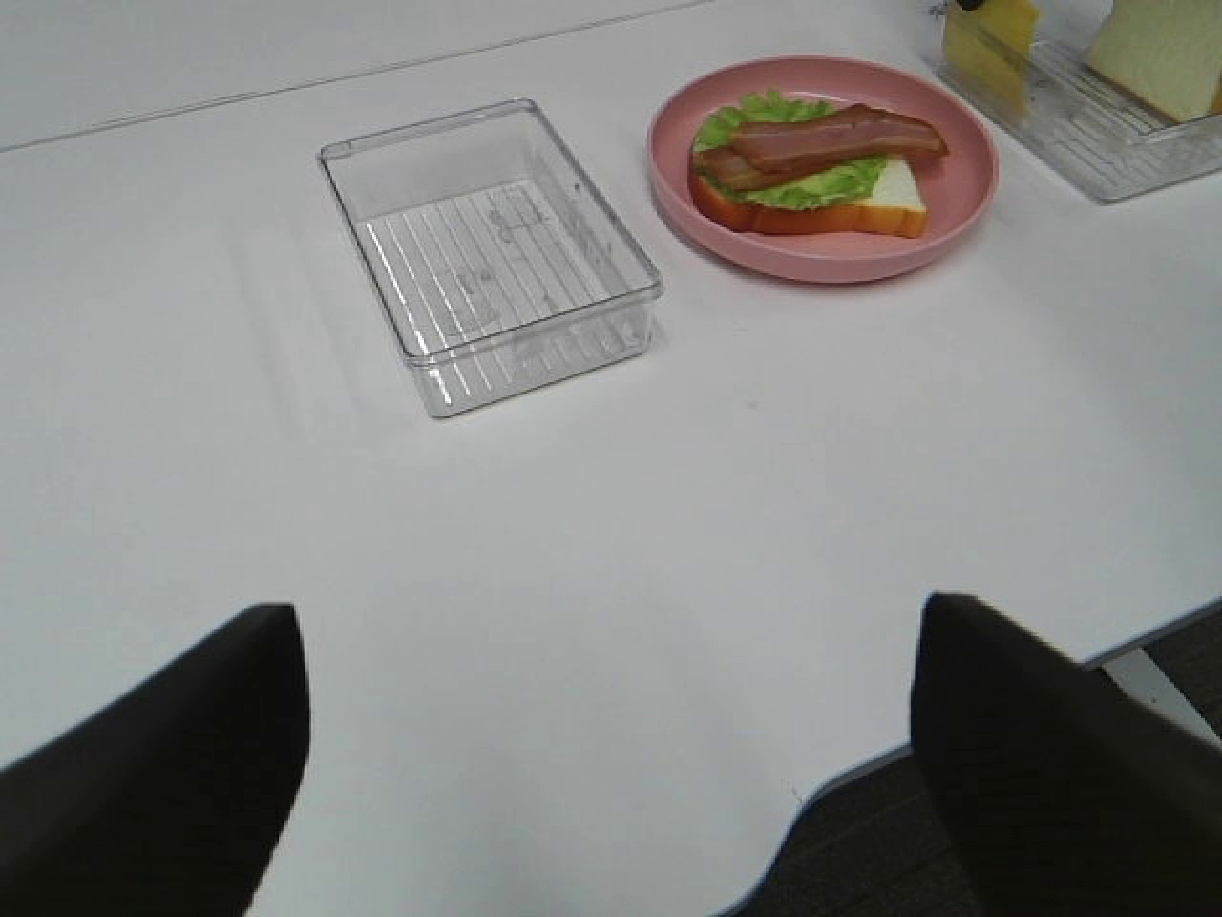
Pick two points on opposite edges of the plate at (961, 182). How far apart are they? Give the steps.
Physical span ≈ 20.4 cm
Opposite edges: (650, 169), (997, 169)
Span in the image = 997 - 650 = 347 px
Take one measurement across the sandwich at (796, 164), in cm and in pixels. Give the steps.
Physical span ≈ 13.3 cm
Opposite edges: (691, 152), (915, 179)
Span in the image = √((915 - 691)² + (179 - 152)²) = 226 px
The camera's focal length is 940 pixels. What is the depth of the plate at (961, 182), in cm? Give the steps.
Distance from the camera = focal length × physical span / span in the image = 940 × 20.4 / 347 = 55.3 cm
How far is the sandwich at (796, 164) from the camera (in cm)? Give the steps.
Distance from the camera = focal length × physical span / span in the image = 940 × 13.3 / 226 = 55.3 cm
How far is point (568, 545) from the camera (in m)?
0.42
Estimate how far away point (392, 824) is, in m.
0.34
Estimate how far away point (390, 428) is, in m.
0.47
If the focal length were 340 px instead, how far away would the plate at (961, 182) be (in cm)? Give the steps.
Distance from the camera = focal length × physical span / span in the image = 340 × 20.4 / 347 = 20.0 cm
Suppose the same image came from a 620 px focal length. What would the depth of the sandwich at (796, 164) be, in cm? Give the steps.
Distance from the camera = focal length × physical span / span in the image = 620 × 13.3 / 226 = 36.5 cm
